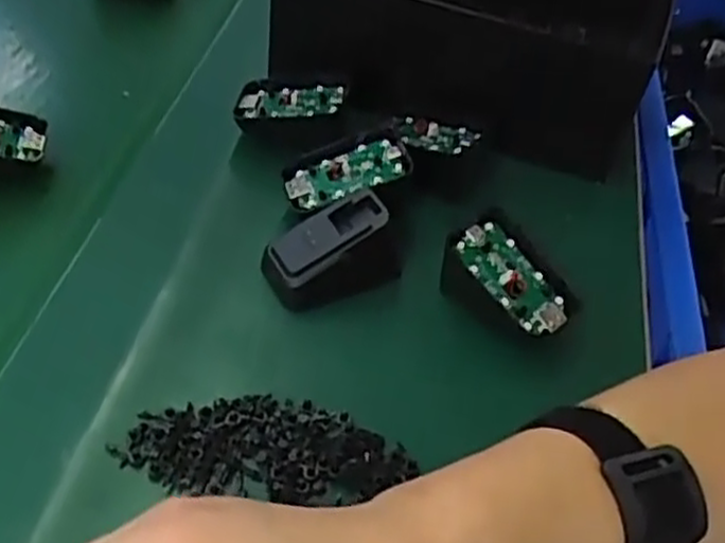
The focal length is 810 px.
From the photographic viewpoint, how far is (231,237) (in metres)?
0.435

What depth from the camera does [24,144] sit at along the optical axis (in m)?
0.443

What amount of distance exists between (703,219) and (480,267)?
0.342 meters

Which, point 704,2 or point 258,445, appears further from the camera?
point 704,2

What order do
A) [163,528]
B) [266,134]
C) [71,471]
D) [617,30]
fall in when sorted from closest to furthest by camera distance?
[163,528]
[71,471]
[266,134]
[617,30]

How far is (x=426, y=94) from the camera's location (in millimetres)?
674

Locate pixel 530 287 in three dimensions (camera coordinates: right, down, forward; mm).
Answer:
(83, 8, 402)

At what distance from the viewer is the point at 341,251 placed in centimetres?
39.5

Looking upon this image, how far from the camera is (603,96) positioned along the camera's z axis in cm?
66.8

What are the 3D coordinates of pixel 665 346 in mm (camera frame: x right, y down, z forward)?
(182, 45, 496)

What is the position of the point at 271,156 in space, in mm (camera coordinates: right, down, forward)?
(-51, -65, 452)

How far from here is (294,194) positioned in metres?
0.436

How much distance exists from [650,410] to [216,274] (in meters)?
0.219

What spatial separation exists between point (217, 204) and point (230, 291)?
0.201 feet

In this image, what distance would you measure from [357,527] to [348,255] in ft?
0.605

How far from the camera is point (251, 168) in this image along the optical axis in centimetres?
45.1

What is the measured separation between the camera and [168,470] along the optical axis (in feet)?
1.114

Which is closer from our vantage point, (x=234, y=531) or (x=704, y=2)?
(x=234, y=531)

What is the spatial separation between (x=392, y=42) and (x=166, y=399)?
0.344 meters

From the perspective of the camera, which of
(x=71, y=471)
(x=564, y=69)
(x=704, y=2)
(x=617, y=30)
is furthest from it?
(x=704, y=2)

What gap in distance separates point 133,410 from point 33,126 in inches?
7.71

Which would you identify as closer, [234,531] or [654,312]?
[234,531]

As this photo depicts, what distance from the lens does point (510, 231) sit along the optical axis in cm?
41.2
